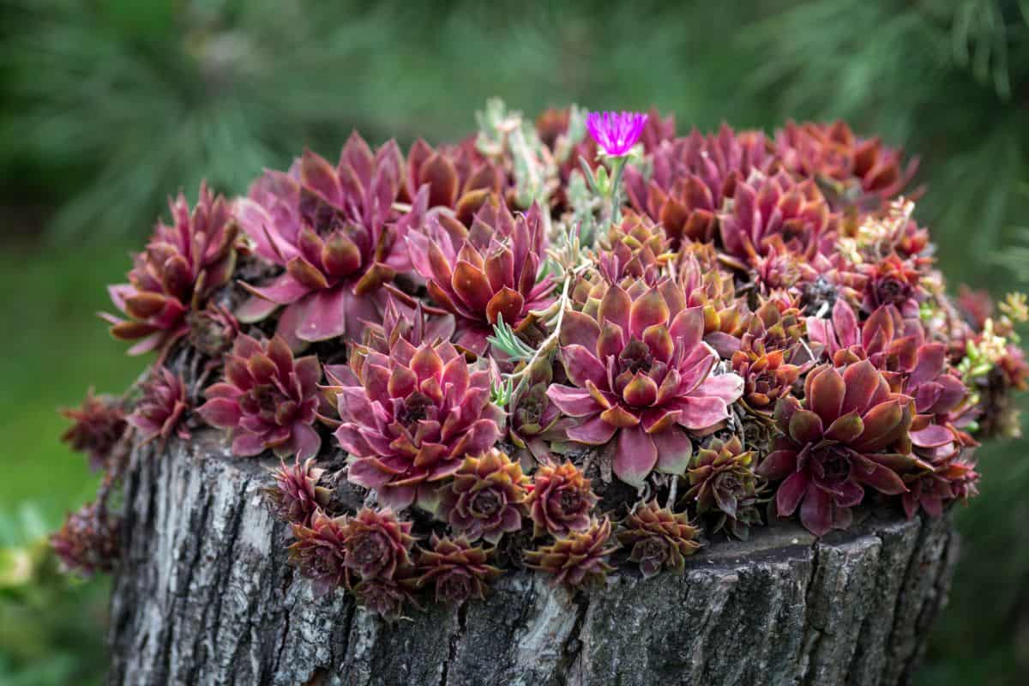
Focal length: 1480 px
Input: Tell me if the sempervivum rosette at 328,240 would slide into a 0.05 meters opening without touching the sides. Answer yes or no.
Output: no
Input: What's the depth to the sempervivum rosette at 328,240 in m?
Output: The depth is 0.606 meters.
